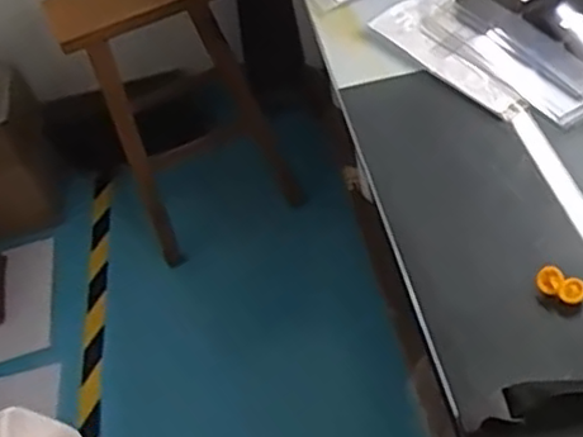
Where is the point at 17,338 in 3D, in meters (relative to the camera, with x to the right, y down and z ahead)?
(-0.621, 0.274, 1.875)

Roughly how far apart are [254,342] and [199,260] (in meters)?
0.264

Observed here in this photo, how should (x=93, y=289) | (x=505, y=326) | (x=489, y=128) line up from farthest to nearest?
(x=93, y=289)
(x=489, y=128)
(x=505, y=326)

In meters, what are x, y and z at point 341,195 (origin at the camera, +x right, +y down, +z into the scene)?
(0.122, -0.055, 1.873)

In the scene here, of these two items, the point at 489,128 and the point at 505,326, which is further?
the point at 489,128

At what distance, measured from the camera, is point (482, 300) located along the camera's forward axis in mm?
568

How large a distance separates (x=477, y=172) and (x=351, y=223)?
1.270m

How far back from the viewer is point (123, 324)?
2.089m

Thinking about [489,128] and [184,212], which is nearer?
[489,128]

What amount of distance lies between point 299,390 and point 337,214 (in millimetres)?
507

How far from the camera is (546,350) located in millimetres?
537

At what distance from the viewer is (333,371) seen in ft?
6.707

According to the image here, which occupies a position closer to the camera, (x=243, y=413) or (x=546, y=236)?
(x=546, y=236)

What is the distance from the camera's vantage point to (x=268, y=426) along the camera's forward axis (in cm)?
209.9

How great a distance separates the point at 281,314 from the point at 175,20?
0.788 m

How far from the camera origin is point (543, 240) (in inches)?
23.21

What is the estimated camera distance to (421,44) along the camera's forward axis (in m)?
0.797

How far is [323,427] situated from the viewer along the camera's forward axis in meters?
2.075

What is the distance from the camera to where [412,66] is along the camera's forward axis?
78.2 centimetres

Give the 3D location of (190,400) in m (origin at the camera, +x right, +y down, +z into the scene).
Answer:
(-0.264, 0.486, 2.132)

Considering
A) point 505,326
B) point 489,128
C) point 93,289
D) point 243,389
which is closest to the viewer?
point 505,326

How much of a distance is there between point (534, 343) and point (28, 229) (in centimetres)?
180.7

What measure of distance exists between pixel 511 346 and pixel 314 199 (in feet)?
4.425
